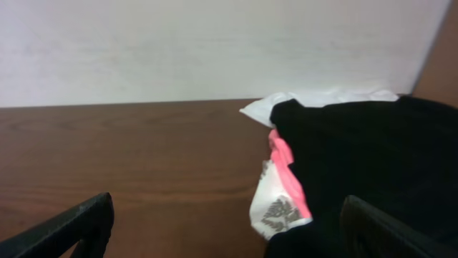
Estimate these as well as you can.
**From the tips of the fingers, how far is it to the black fabric @ (x=374, y=147)?**
33.7 cm

